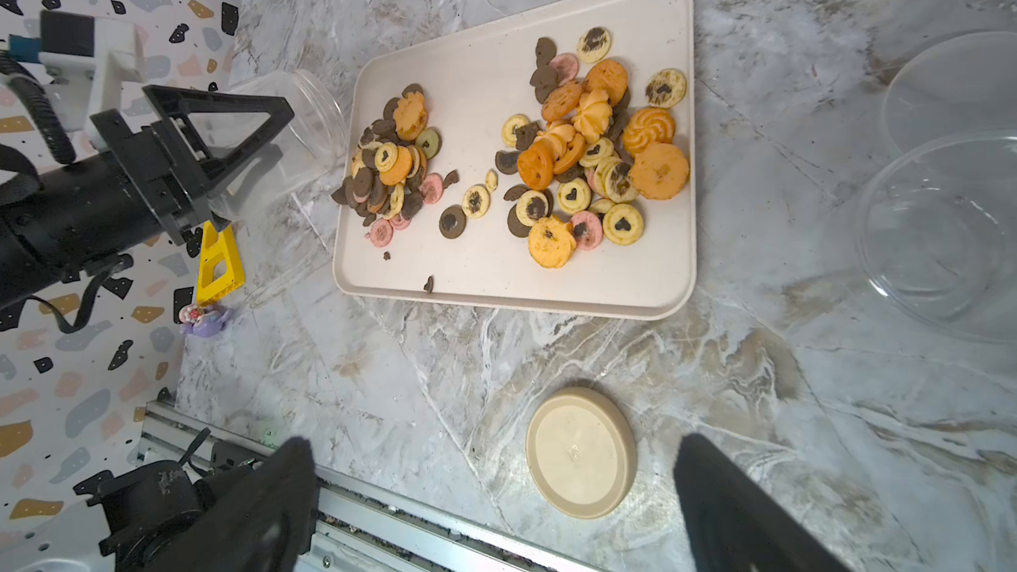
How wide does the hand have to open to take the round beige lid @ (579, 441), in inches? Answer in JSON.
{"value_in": 3.3}
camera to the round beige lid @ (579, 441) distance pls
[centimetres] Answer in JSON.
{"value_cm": 30.1}
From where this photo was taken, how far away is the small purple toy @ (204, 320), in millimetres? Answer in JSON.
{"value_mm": 561}
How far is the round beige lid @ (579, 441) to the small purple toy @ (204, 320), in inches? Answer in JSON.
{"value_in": 21.0}
